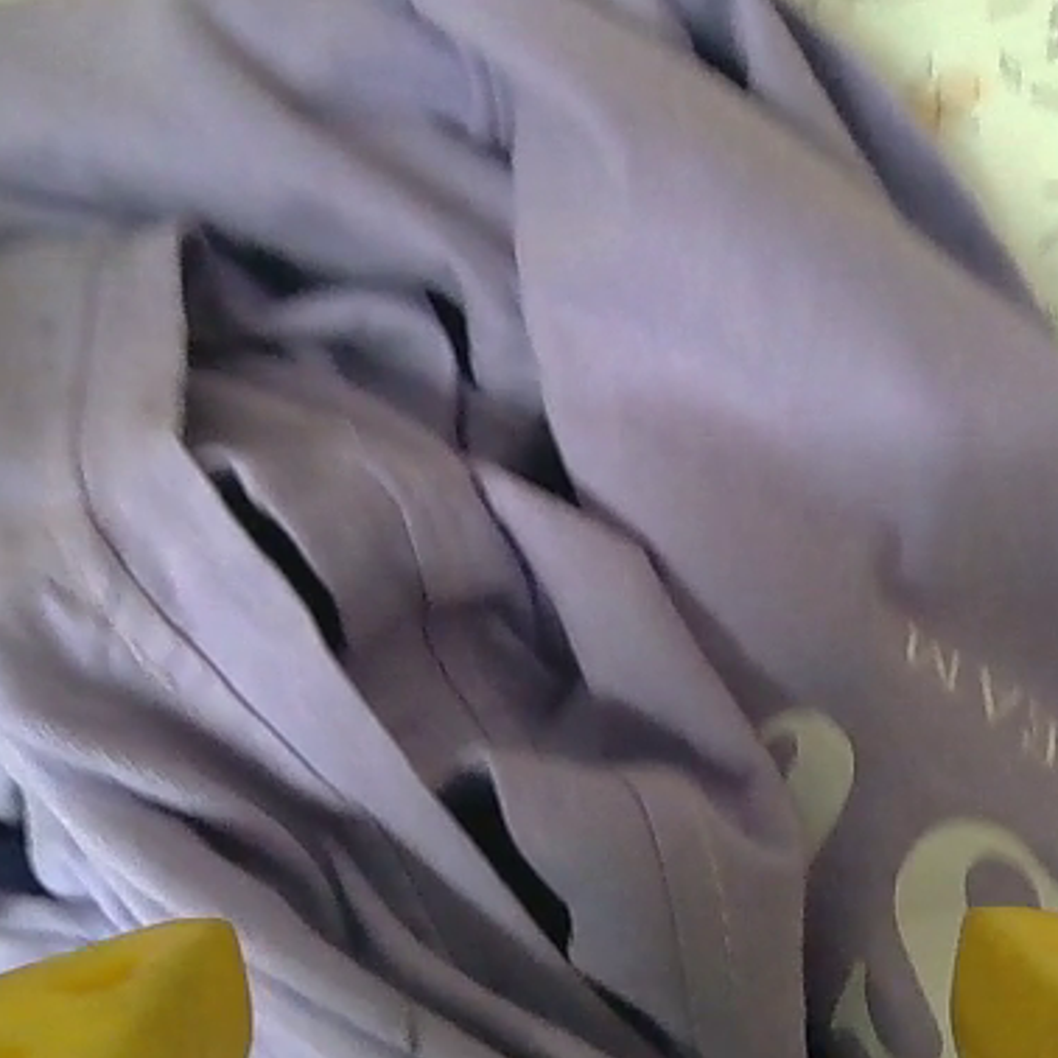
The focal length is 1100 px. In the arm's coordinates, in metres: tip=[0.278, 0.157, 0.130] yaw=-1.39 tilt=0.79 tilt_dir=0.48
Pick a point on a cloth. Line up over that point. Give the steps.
Cloth: at (384, 449)
Where the gripper would land: (681, 948)
Offset right in the image ~ -0.044 m
Offset up in the image ~ 0.070 m
Image right, in the arm's axes = (cos(yaw), sin(yaw)) = (cos(-1.39), sin(-1.39)) = (0.180, -0.984)
Image up, in the arm's axes = (-sin(yaw), cos(yaw)) = (0.984, 0.180)
Move = offset right * image right + offset up * image up = -0.044 * (0.180, -0.984) + 0.070 * (0.984, 0.180) = (0.061, 0.056) m
Goal = tip + move = (0.278, 0.157) + (0.061, 0.056) = (0.339, 0.213) m
Length of the move = sqrt(0.061**2 + 0.056**2) = 0.083 m
Already lined up (within 0.02 m)? 0.083 >= 0.02, so no
